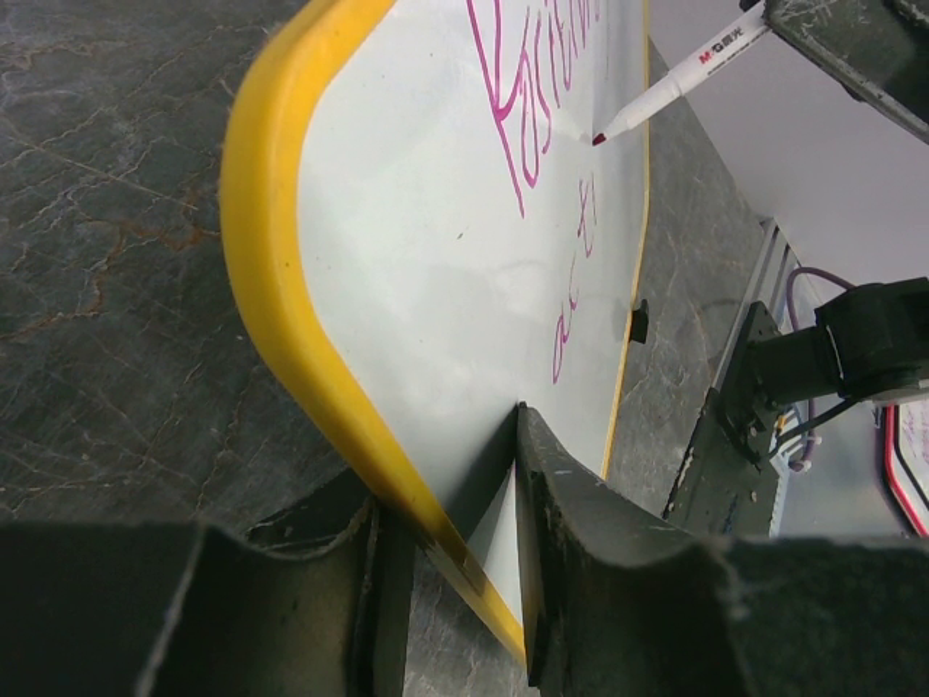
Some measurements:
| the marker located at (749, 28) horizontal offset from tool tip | Right 9.5 cm |
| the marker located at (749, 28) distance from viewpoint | 18.7 cm |
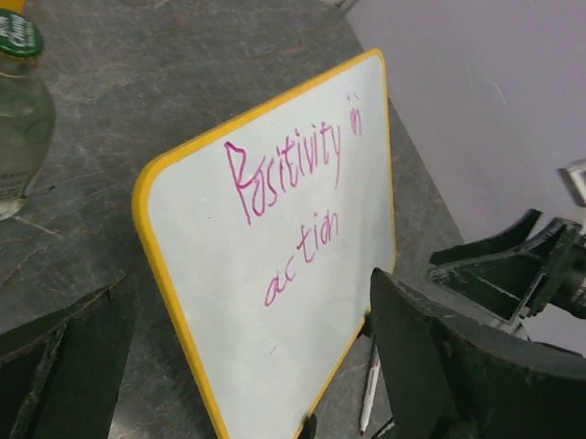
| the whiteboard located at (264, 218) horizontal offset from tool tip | Right 0.7 cm |
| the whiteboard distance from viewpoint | 28.2 cm |
